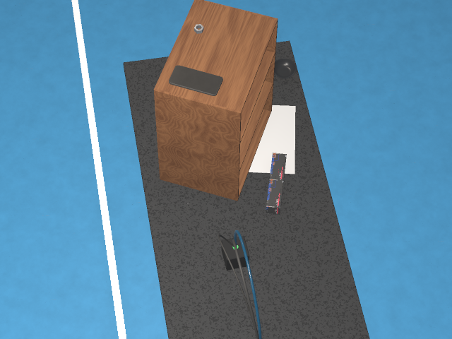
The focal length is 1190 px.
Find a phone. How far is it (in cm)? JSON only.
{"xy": [195, 80], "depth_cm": 351.4}
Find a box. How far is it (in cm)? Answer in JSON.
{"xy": [276, 183], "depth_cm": 384.1}
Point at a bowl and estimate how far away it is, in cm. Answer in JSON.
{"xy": [284, 68], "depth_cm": 415.4}
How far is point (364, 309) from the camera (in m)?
4.614
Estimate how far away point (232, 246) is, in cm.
367.8
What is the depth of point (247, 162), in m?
3.926
